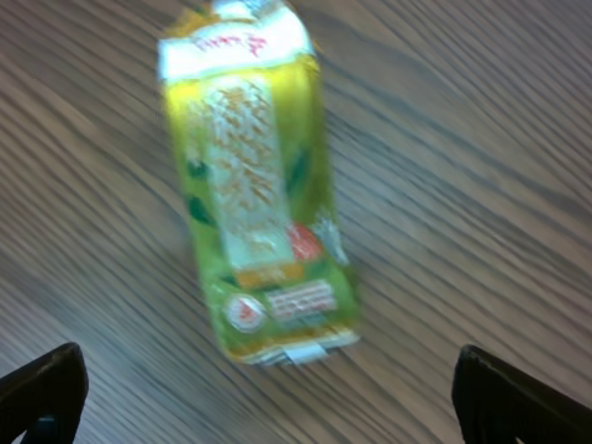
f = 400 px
- How far is it, along the gripper's heading, from the fingertips to the packet at pixel x=239, y=73?
- 85 millimeters forward.
- For alignment with the packet at pixel x=239, y=73, how much vertical motion in the tool frame does the gripper need?
- Looks like 59 millimeters up.
- Q: lateral offset of the packet at pixel x=239, y=73 from the end effector's fingertips.
- About 11 millimeters to the left, I think.
